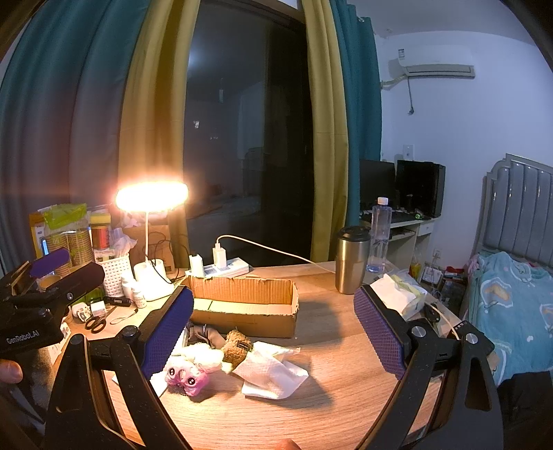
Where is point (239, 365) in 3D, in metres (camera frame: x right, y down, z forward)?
(-0.051, 0.211, 0.272)

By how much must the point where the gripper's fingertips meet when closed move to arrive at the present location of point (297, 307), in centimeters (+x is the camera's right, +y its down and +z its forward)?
(4.4, 11.4, 24.7)

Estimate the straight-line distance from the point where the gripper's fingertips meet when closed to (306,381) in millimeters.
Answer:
265

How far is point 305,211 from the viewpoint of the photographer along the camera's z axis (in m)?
1.179

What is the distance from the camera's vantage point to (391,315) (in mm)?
78

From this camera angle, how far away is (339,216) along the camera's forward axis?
44.04 inches

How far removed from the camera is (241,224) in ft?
3.382

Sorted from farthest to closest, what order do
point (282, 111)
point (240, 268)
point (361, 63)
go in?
point (361, 63) → point (282, 111) → point (240, 268)

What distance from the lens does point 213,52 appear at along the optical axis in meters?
0.847

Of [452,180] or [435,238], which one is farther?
[435,238]

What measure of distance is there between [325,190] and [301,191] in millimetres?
165

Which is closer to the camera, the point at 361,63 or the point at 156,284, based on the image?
the point at 156,284

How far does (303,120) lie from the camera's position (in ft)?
3.664

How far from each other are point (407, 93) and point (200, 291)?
239.8cm

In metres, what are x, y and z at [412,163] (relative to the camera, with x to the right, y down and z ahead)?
(1.199, -0.539, 1.498)

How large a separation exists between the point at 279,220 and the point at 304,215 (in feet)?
0.489

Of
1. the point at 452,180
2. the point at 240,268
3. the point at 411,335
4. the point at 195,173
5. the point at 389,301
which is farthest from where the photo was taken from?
the point at 452,180

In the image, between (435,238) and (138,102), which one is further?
(435,238)

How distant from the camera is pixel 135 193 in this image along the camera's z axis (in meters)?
0.337

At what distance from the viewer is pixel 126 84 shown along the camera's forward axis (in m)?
0.517

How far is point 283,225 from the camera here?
117.0 cm

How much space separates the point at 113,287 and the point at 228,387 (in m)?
0.407

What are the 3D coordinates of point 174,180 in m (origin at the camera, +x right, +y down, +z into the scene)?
(-0.327, -0.152, 0.645)

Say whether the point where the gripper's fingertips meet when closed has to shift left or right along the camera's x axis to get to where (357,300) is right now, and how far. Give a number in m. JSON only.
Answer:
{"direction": "right", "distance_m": 0.045}

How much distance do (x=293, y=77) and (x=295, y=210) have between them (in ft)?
2.726

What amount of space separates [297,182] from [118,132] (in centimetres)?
93.0

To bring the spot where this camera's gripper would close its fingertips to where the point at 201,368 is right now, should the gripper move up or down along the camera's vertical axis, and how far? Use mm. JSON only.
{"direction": "down", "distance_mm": 186}
